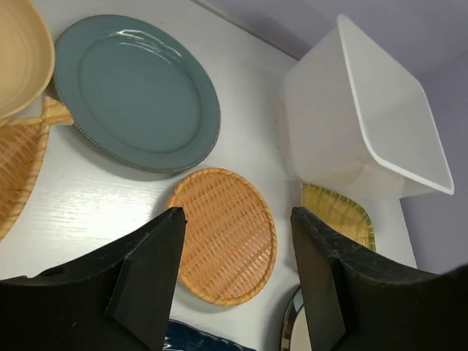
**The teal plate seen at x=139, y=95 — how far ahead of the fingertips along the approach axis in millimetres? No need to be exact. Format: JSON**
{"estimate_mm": 249}

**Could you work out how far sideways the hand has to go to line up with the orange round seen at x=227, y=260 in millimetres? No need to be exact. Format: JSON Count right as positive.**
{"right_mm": -21}

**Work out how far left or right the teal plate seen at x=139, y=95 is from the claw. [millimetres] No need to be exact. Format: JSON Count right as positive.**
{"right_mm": -133}

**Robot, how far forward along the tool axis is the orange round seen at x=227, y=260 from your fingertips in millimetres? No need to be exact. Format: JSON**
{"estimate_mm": 91}

